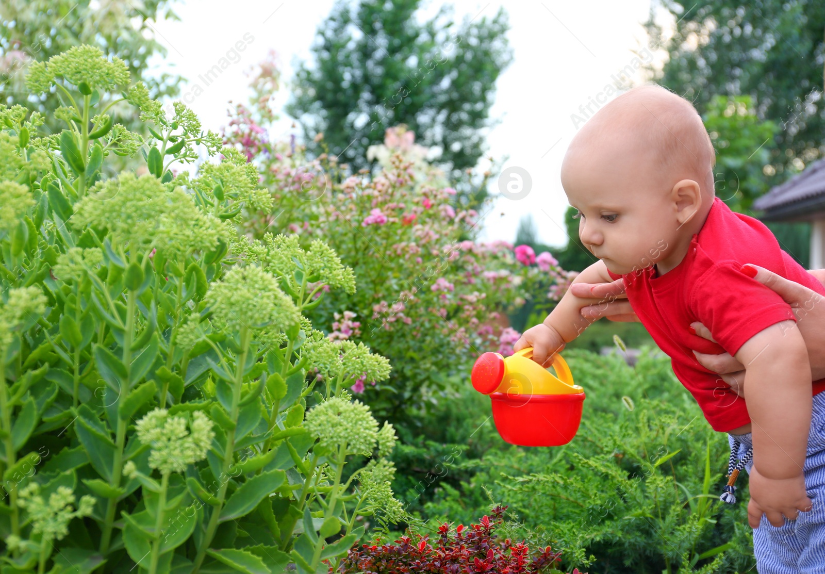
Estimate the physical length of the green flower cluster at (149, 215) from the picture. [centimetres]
9.3 centimetres, roughly.
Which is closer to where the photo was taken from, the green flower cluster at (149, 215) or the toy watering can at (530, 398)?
Closer: the green flower cluster
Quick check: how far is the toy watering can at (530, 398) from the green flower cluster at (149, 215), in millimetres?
It comes to 420 millimetres.
